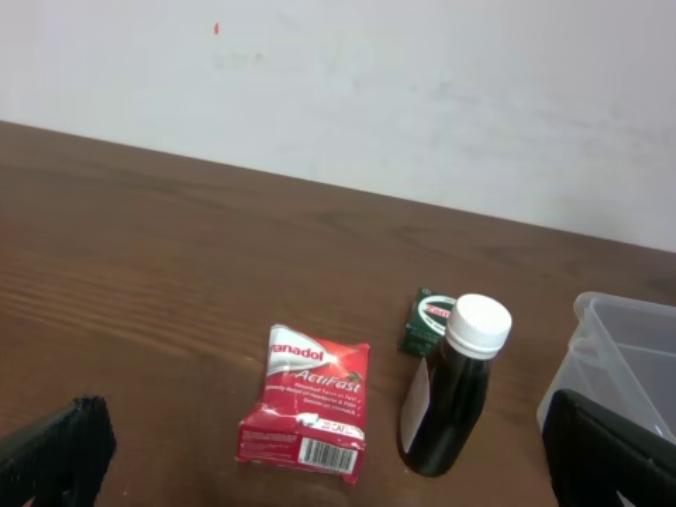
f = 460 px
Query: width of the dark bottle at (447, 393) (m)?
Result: 0.040 meters
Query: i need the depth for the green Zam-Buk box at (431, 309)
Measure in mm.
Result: 371 millimeters
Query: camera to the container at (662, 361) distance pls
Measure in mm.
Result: 285 millimeters
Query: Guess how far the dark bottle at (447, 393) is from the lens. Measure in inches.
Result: 9.5 inches
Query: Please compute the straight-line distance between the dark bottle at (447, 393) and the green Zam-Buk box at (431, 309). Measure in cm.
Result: 13.6 centimeters
